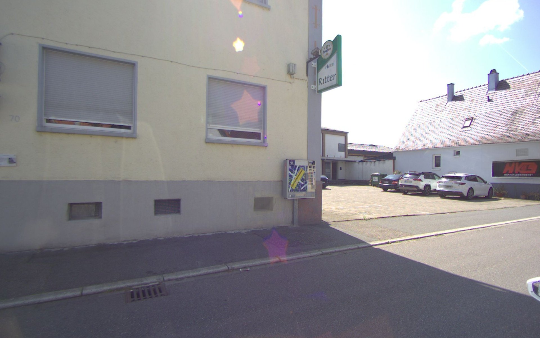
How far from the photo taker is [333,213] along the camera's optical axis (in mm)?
10009

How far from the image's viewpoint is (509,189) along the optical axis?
63.7 feet

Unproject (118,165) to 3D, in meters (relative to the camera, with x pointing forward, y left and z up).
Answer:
(5.90, 3.28, 0.12)

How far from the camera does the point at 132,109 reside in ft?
19.7

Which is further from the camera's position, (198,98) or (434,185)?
(434,185)

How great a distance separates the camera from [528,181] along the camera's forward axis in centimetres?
1849

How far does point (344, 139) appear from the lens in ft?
112

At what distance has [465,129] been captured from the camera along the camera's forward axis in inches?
901

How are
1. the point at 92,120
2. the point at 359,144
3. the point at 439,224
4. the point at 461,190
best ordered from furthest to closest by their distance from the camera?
the point at 359,144 > the point at 461,190 > the point at 439,224 > the point at 92,120

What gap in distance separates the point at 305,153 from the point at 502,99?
22.7 metres

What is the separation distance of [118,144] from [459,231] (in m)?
8.86

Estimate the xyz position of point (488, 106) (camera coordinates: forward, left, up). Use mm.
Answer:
(22588, -17654, 5071)

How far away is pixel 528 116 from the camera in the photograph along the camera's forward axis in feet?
64.0

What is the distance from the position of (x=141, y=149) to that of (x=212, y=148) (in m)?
1.62

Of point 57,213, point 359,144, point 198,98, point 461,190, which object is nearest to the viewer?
point 57,213

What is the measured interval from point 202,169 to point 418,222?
670cm

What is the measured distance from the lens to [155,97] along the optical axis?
245 inches

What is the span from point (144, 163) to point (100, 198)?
1.09 meters

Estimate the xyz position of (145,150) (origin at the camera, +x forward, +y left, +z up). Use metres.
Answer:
(6.14, 2.81, 0.44)

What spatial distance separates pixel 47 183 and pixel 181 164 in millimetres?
2514

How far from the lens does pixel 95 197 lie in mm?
5660

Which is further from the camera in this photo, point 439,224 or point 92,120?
point 439,224
